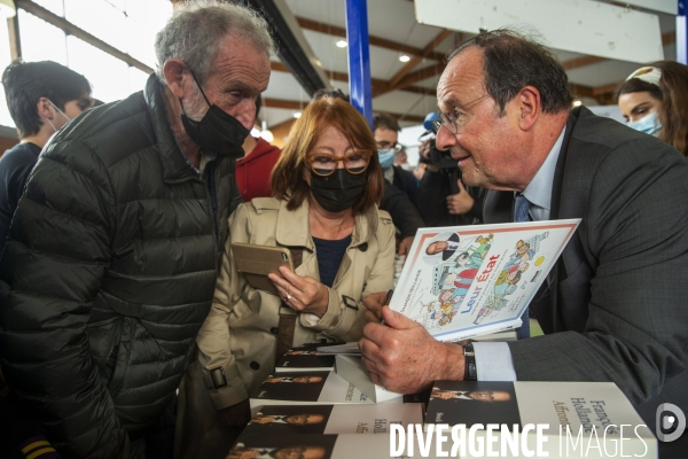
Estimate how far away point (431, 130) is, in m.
2.48
